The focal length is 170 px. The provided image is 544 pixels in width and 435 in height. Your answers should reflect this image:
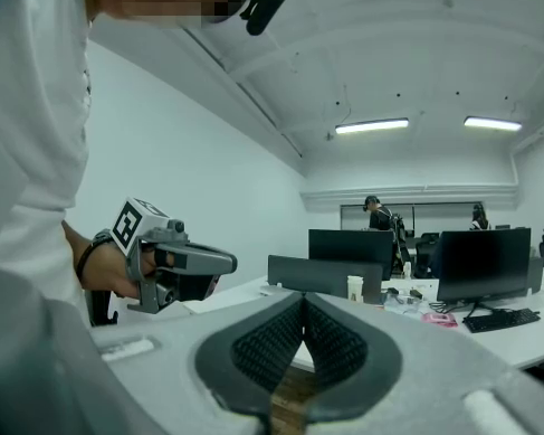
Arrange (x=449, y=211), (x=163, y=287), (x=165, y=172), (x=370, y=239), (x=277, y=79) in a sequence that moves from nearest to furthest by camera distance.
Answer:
(x=163, y=287) → (x=370, y=239) → (x=165, y=172) → (x=277, y=79) → (x=449, y=211)

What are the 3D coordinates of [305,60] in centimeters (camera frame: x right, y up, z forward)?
(38.2, 228.3, 186.5)

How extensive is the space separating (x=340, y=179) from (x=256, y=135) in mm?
2266

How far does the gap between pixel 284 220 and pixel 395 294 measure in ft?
8.284

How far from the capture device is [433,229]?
2.871 meters

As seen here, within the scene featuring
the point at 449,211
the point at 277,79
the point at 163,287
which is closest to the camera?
the point at 163,287

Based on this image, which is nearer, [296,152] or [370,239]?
[370,239]

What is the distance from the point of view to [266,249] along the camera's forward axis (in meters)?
2.729

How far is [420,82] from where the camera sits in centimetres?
152.0

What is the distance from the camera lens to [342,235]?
45.55 inches

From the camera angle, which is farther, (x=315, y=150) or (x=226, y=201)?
(x=315, y=150)

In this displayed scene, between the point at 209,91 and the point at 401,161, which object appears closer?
the point at 209,91

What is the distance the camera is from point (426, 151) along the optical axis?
2679 millimetres

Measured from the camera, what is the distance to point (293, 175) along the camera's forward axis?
12.298 feet

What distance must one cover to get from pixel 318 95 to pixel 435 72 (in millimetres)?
1984

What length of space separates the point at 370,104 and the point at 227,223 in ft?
10.372

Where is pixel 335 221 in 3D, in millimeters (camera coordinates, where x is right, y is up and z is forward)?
(1593, -126, 4037)

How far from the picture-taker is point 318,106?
2756 mm

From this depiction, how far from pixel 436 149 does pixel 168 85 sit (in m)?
4.937

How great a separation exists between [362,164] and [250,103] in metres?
2.837

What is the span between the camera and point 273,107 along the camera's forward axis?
301.8cm

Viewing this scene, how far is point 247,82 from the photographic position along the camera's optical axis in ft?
7.893

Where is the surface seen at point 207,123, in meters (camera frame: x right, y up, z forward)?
(-0.804, 1.088, 1.834)
